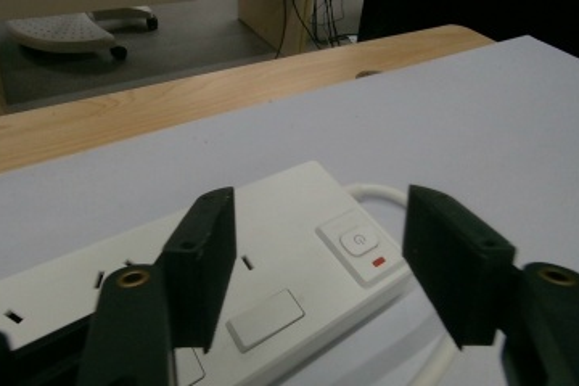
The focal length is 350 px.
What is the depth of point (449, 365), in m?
0.159
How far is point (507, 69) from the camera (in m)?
0.378
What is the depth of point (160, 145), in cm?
24.2
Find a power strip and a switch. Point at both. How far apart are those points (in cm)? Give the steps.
Power strip: pixel (320, 271), depth ≈ 15.8 cm
Switch: pixel (262, 320), depth ≈ 13.8 cm
Difference in the image plane ≈ 2.9 cm
Depth difference = 15.8 − 13.8 = 2.0 cm
Distance = √(difference in the image plane² + depth difference²) = √(2.9² + 2.0²) = 3.5 cm
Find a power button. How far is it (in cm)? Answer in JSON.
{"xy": [359, 240], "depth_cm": 16.9}
